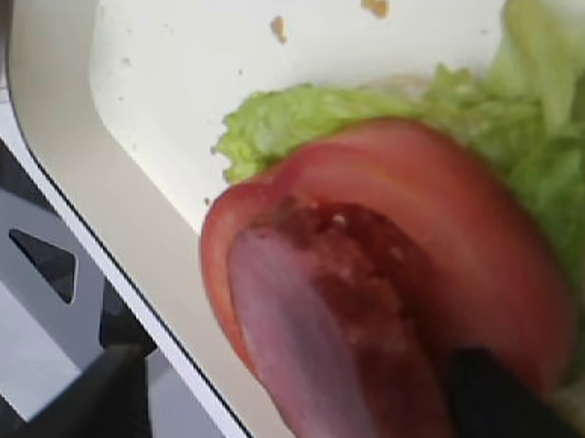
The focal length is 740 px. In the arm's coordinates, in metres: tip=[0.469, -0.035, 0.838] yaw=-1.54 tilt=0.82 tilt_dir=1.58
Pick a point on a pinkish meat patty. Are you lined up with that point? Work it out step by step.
Pinkish meat patty: pixel (343, 345)
Where the gripper would land, going straight down: (320, 392)
Error right in the picture ≈ 0.008 m
Error up in the picture ≈ 0.014 m
Picture right, in the arm's axes = (cos(yaw), sin(yaw)) = (cos(-1.54), sin(-1.54)) = (0.031, -1.000)
Picture up, in the arm's axes = (-sin(yaw), cos(yaw)) = (1.000, 0.031)
Move = error right × picture right + error up × picture up = 0.008 × (0.031, -1.000) + 0.014 × (1.000, 0.031) = (0.014, -0.008) m
Target = tip + move = (0.469, -0.035) + (0.014, -0.008) = (0.483, -0.043) m
Length of the move = √(0.014² + (-0.008)²) = 0.016 m
Lined up (within 0.02 m)? 0.016 < 0.02, so yes
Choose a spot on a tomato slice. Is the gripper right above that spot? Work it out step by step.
Tomato slice: pixel (478, 239)
Where the gripper would land, going straight down: (320, 392)
Error right in the picture ≈ 0.015 m
Error up in the picture ≈ 0.027 m
Picture right, in the arm's axes = (cos(yaw), sin(yaw)) = (cos(-1.54), sin(-1.54)) = (0.031, -1.000)
Picture up, in the arm's axes = (-sin(yaw), cos(yaw)) = (1.000, 0.031)
Move = error right × picture right + error up × picture up = 0.015 × (0.031, -1.000) + 0.027 × (1.000, 0.031) = (0.027, -0.014) m
Target = tip + move = (0.469, -0.035) + (0.027, -0.014) = (0.496, -0.049) m
Length of the move = √(0.027² + (-0.014)²) = 0.030 m
Lined up (within 0.02 m)? 0.030 ≥ 0.02, so no
